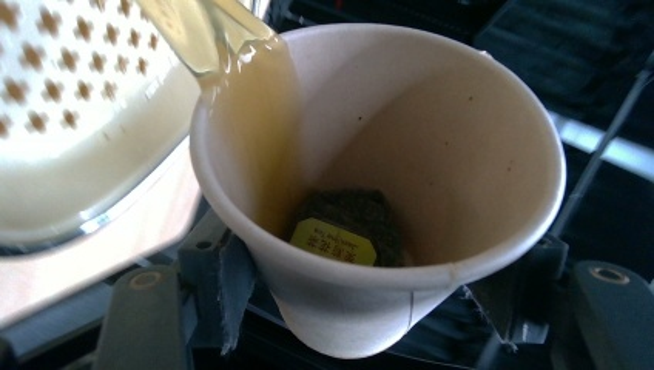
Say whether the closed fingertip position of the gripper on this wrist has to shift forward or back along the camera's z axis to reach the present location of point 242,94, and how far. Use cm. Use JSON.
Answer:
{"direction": "back", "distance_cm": 3.2}

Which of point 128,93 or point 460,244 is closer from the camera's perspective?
point 460,244

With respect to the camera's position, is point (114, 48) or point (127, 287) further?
point (114, 48)

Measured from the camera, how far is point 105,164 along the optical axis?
0.124 meters

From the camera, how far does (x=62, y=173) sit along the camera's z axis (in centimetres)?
11.3

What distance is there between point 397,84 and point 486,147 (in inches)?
1.19

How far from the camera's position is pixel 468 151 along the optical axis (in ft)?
0.298

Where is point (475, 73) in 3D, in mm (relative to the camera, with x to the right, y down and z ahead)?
(37, -27, 82)

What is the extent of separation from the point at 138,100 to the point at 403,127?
110 millimetres

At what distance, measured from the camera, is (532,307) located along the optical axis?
0.235 ft

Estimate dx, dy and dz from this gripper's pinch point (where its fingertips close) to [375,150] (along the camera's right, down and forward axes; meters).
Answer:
(0.009, -0.019, 0.011)

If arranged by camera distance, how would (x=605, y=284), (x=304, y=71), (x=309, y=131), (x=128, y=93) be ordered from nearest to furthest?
(x=605, y=284), (x=304, y=71), (x=309, y=131), (x=128, y=93)

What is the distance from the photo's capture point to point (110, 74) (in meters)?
0.126

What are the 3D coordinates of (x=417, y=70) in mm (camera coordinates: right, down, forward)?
(25, -31, 91)

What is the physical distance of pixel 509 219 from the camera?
71 mm

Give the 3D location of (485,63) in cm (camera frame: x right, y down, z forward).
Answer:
(3.8, -2.9, 8.0)

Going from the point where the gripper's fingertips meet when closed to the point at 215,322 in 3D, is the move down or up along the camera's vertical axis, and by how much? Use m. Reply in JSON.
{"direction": "down", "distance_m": 0.023}

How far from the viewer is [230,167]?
0.259ft

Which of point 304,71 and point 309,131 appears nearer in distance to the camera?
point 304,71

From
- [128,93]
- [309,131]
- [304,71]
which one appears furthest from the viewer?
[128,93]

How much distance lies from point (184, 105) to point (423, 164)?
0.352 ft

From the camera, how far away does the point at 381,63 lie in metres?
0.092

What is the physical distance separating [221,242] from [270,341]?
130.5cm

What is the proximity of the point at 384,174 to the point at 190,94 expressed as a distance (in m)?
0.095

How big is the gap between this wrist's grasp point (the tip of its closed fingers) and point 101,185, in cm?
9.0

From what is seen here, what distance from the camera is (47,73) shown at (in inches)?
4.08

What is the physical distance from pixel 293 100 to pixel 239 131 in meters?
0.020
